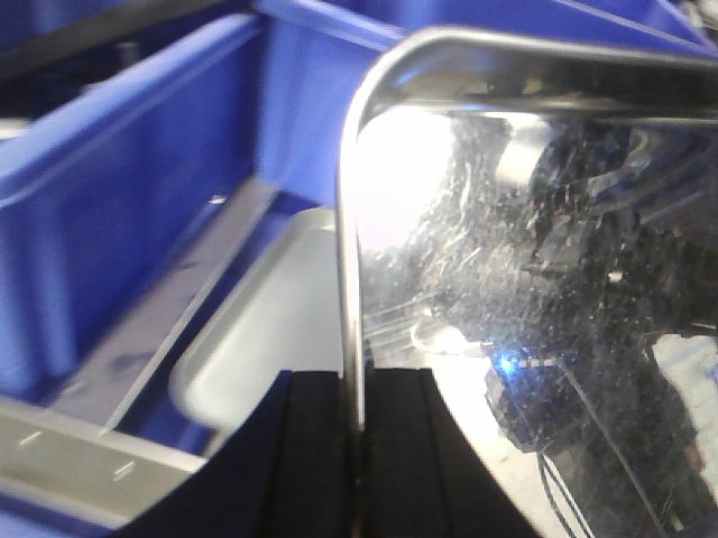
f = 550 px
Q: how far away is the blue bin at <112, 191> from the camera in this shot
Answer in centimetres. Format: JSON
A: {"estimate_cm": 34.5}
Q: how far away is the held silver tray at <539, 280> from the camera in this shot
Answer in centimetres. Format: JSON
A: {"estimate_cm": 18.8}
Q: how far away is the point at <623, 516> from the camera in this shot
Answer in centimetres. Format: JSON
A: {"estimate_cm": 18.2}
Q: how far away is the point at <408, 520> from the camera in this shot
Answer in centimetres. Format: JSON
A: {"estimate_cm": 6.9}
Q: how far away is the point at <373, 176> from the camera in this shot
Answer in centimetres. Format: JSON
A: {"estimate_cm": 16.9}
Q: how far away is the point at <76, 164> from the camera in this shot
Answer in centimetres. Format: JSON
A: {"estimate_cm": 28.8}
